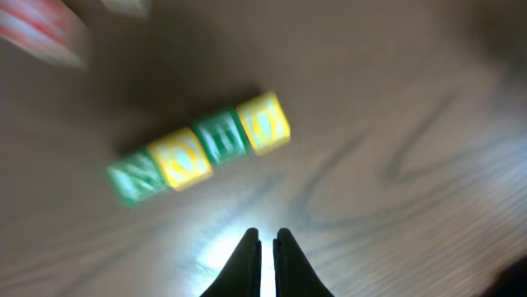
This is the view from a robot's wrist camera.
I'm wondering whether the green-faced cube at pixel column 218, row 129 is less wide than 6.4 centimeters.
yes
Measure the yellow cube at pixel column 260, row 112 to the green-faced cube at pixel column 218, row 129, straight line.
Around 3.1 centimeters.
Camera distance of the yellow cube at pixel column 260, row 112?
Close to 18.4 centimeters.
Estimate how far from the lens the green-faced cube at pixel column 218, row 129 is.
That's 17.9 centimeters.
